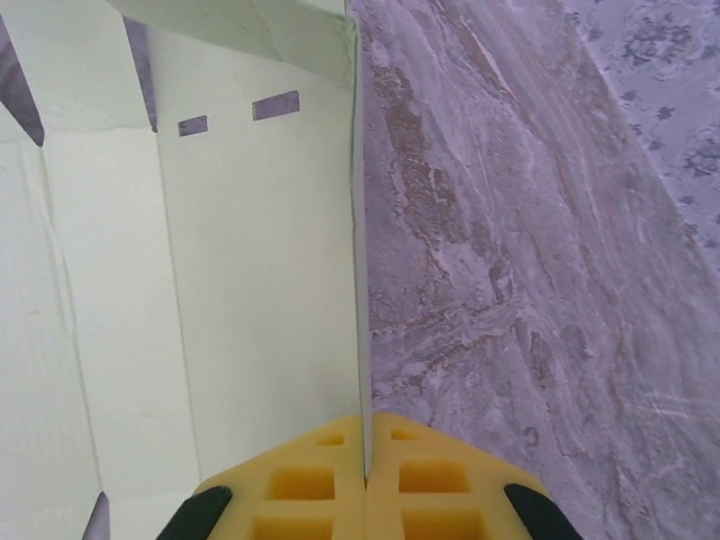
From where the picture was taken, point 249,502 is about 6.0 cm away.
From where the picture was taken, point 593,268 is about 33.9 cm away.
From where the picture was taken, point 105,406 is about 17.7 cm away.
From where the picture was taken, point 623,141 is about 37.7 cm away.
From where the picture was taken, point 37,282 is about 16.7 cm away.
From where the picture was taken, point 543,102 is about 33.7 cm away.
